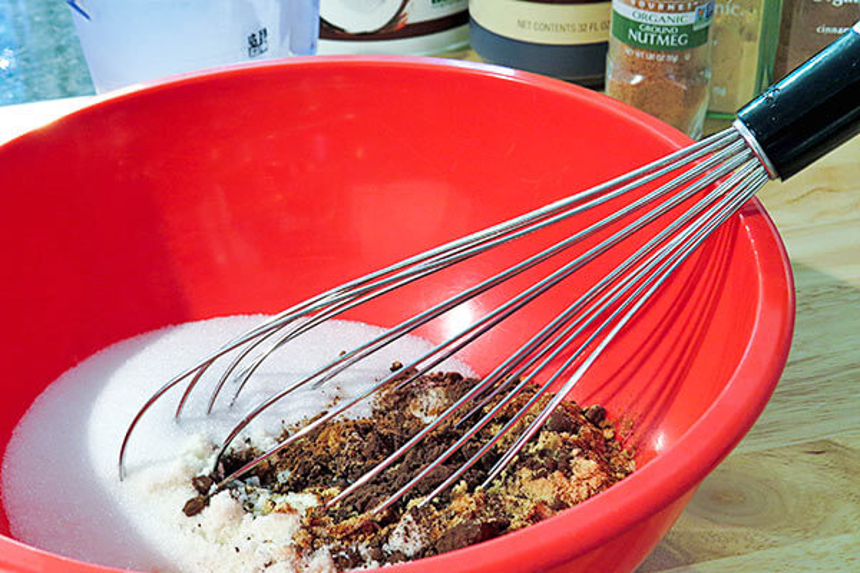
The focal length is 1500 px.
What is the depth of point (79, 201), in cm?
45.1
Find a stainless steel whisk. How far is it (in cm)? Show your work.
Position in the image: (595, 310)
Opposite edges: (119, 470), (859, 103)
Span in pixels = √((859 − 119)² + (470 − 103)²) = 826 px
Physical span ≈ 21.5 cm
Depth = focal length × physical span ÷ span in pixels = 1500 × 21.5 ÷ 826 = 39.0 cm
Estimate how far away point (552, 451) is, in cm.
40.3
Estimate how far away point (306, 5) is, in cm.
54.9
